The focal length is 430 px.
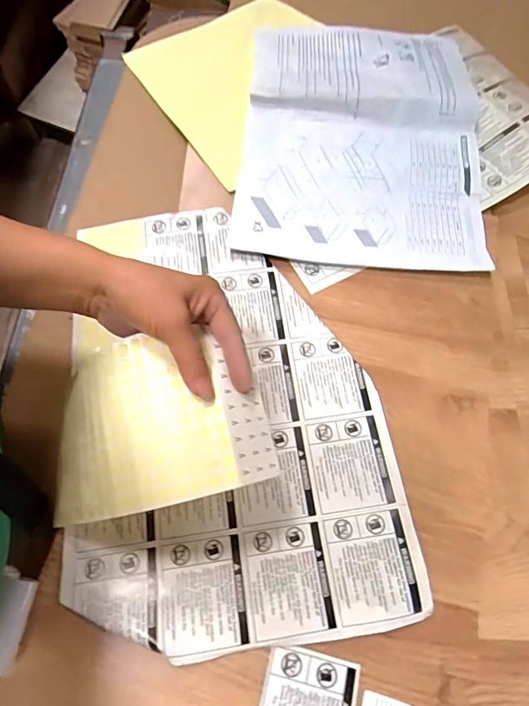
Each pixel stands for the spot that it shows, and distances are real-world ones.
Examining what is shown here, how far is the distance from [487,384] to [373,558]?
7.91 inches

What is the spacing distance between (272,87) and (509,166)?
295 millimetres

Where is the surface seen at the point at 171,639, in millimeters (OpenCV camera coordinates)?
(-72, 222, 332)

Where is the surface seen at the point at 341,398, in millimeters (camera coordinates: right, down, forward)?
(75, 44, 416)

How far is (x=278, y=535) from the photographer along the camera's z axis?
0.372 metres

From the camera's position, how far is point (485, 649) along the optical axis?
1.125ft

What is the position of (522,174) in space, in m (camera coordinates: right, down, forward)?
(0.297, -0.206, 0.495)

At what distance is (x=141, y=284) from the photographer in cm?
29.8

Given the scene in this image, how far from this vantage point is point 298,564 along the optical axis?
0.363 metres

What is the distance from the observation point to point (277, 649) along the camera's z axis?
0.340m

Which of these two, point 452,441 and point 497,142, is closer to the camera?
point 452,441

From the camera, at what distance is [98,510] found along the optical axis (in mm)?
319

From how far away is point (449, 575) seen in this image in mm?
361

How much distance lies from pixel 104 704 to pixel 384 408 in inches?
12.95

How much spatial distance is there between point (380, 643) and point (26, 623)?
281 millimetres

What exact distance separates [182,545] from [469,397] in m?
0.300

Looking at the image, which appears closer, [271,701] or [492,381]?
[271,701]

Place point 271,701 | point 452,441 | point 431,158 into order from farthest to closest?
point 431,158, point 452,441, point 271,701

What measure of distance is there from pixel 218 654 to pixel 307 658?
0.230ft

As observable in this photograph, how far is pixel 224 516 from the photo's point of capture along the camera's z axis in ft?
1.236

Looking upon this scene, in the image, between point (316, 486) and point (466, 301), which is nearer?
point (316, 486)

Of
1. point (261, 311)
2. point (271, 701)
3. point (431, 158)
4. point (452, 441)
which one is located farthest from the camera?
point (431, 158)

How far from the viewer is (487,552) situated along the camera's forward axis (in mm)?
370
